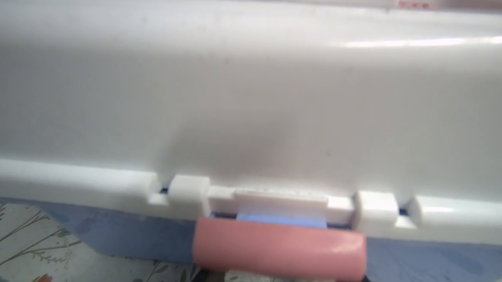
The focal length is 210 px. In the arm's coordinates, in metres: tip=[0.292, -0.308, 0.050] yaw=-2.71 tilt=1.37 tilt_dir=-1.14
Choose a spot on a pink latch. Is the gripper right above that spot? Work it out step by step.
Pink latch: pixel (279, 253)
Spot straight below the gripper: (277, 261)
Error right in the picture ≈ 0.001 m
Error up in the picture ≈ -0.016 m (measured parallel to the ground, though from here the point appears above the landing spot)
Picture right, in the arm's axes = (cos(yaw), sin(yaw)) = (cos(-2.71), sin(-2.71)) = (-0.908, -0.418)
Picture up, in the arm's axes = (-sin(yaw), cos(yaw)) = (0.418, -0.908)
Move = error right × picture right + error up × picture up = 0.001 × (-0.908, -0.418) + (-0.016) × (0.418, -0.908) = (-0.008, 0.014) m
Target = tip + move = (0.292, -0.308) + (-0.008, 0.014) = (0.284, -0.294) m
Length of the move = √((-0.008)² + 0.014²) = 0.016 m
Lined up (within 0.02 m)? 0.016 < 0.02, so yes
